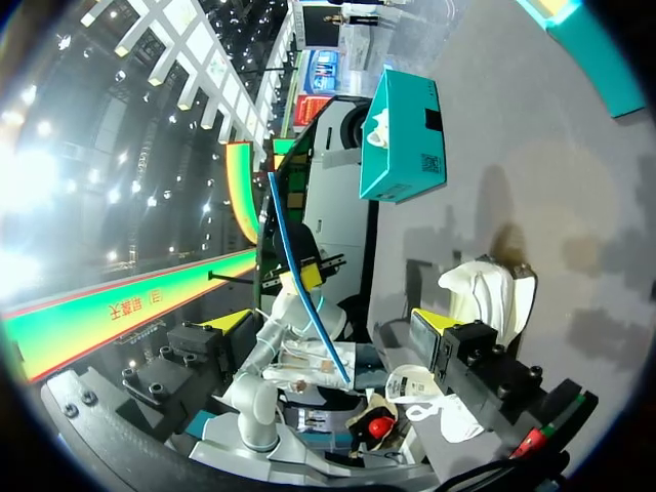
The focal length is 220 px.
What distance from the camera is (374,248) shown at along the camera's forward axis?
9.063 ft

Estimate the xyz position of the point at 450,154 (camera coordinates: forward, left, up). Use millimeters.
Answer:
(403, -266, 182)

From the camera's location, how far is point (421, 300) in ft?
1.680

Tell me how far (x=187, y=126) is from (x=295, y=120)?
3.399 metres

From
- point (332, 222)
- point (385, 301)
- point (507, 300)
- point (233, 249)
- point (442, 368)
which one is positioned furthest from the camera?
point (233, 249)

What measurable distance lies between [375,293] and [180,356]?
0.998 meters

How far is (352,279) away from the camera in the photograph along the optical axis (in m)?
2.755

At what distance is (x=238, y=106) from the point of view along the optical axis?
231.29 inches

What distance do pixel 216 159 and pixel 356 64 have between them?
196.53 inches

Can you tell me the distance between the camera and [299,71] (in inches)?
231.23

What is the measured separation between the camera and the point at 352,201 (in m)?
2.729

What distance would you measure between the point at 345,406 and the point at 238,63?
9488mm

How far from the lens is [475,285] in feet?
0.633

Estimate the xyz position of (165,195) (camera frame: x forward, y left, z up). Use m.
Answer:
(4.174, 4.078, 1.026)

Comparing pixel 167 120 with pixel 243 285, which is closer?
pixel 167 120

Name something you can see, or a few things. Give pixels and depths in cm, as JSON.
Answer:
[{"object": "insole", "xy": [480, 294], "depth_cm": 18.8}]

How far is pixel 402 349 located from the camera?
58.0 centimetres

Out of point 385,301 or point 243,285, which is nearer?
point 385,301
